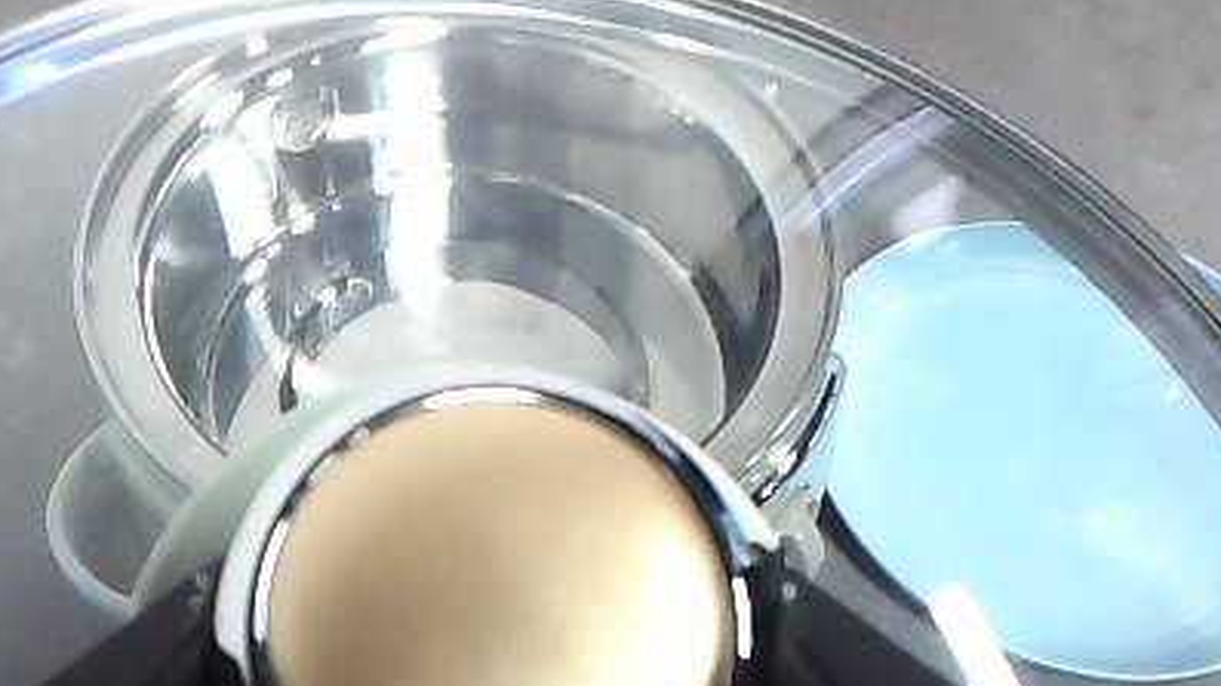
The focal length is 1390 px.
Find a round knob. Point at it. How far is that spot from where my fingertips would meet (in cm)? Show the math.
Where the fingertips would meet: at (489, 594), depth ≈ 13.3 cm
Round knob: at (499, 632), depth ≈ 10.5 cm
Forward = object depth - fingertip depth = 10.5 - 13.3 = -2.8 cm
Right of the fingertips ≈ 0.1 cm
Down from the fingertips ≈ -0.3 cm
Total distance = √(forward² + right² + down²) = √((-2.8)² + 0.1² + (-0.3)²) = 2.8 cm
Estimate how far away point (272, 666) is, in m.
0.105
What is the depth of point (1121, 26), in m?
0.681
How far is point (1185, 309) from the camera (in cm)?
18.2
